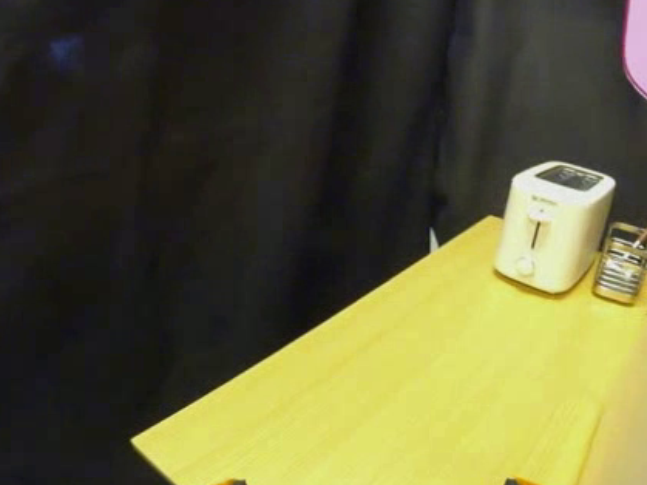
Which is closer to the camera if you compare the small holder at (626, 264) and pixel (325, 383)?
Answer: pixel (325, 383)
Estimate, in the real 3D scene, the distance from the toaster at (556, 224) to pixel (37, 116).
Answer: ~631mm
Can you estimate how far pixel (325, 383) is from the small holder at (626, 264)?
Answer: ~482mm
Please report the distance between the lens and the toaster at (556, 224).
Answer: ~595mm
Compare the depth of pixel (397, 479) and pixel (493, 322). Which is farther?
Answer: pixel (493, 322)
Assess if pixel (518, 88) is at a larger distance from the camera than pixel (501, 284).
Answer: yes
